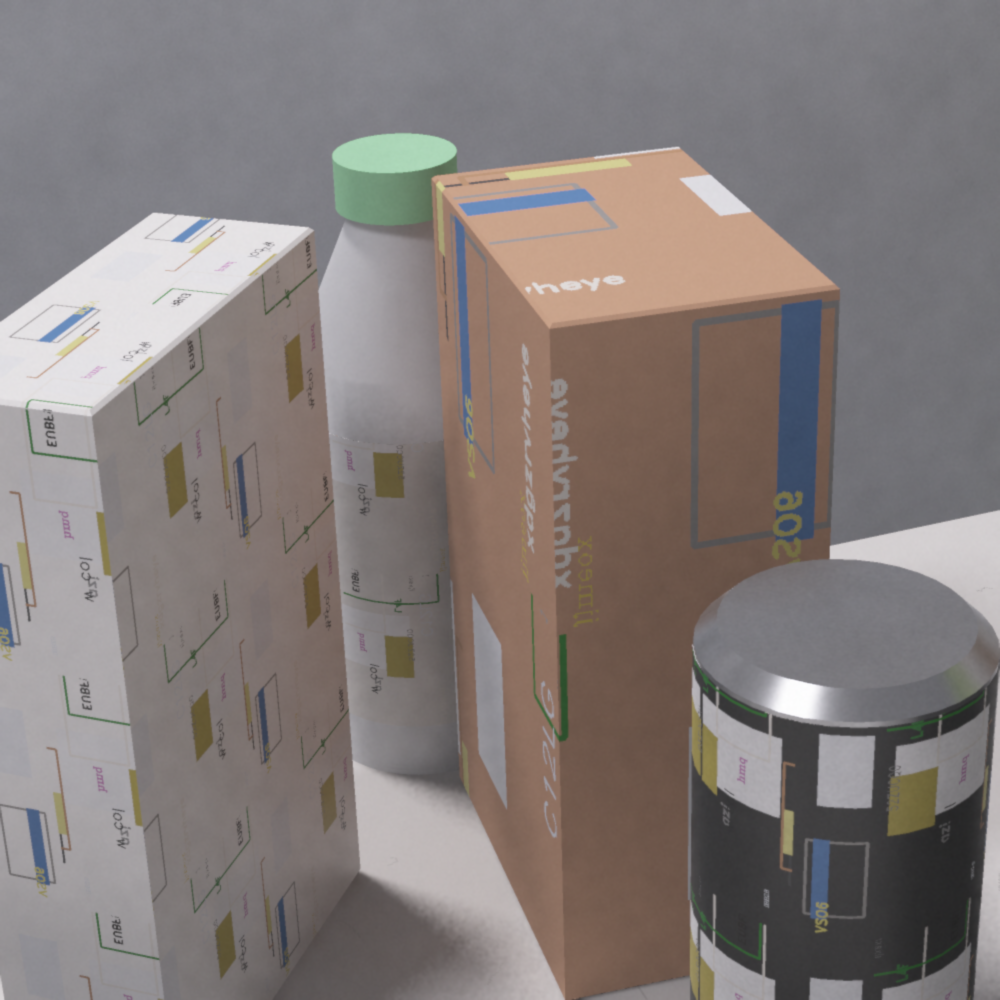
**What's the z-distance of the box located at (x=613, y=514) from the camera? Tell me briefly.**
Looks like 45.9 cm.

**Camera distance of the spot at (x=13, y=693)? Tell me briefly.**
Maybe 43.6 cm.

**Which is nearer to us in this shot, the spot at (x=730, y=339) or the spot at (x=391, y=705)? Answer in a sentence.**
The spot at (x=730, y=339) is closer.

**Which is closest to the camera between the spot at (x=524, y=97) and the spot at (x=463, y=413)? Answer in a sentence.**
It looks like the spot at (x=463, y=413) is nearer.

**What's the depth to the spot at (x=482, y=425)? Tell me briefly.**
About 50.5 cm from the camera.

**How far apart, point to point, are the box located at (x=613, y=514) and the spot at (x=362, y=670)? Answer in a sentence.**
My estimate is 14.5 cm.

**How far back from the lens is the spot at (x=362, y=670)? Answer in a sentence.**
The spot at (x=362, y=670) sits about 58.5 cm away.

